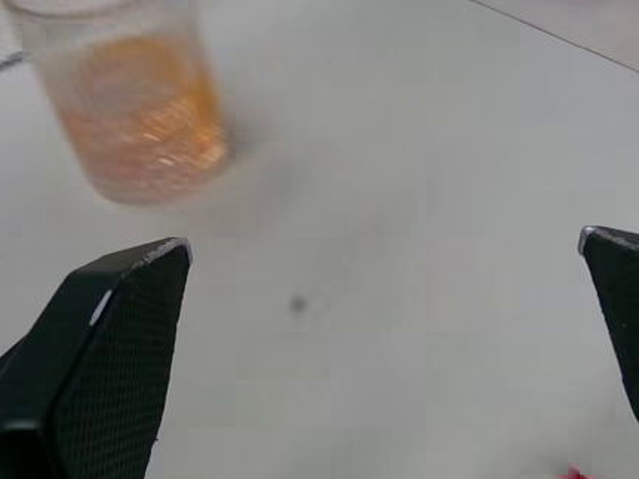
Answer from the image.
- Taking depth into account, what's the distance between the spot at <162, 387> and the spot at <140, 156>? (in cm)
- 16.9 centimeters
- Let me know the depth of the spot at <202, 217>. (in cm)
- 27.0 centimeters
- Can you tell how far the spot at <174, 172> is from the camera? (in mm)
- 251 millimeters
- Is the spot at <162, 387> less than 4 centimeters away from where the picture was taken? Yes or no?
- no
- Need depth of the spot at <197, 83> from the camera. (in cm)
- 24.5 centimeters
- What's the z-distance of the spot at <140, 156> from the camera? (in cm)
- 24.0 centimeters
